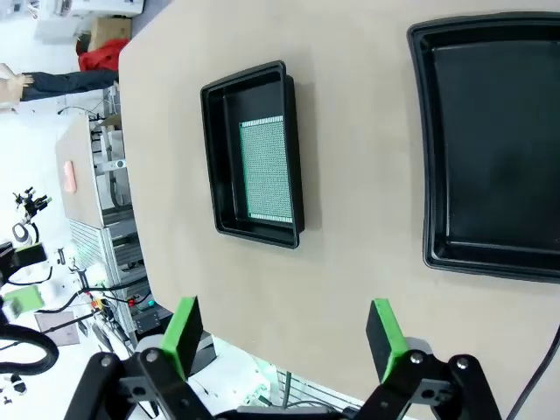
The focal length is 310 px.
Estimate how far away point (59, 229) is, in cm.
254.0
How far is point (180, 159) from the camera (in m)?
0.476
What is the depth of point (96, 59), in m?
2.098
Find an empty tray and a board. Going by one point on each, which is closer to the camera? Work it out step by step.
Empty tray: at (493, 149), depth ~ 19.7 cm
Board: at (265, 171), depth ~ 36.0 cm
Compare the depths: 19.7 < 36.0
Answer: empty tray
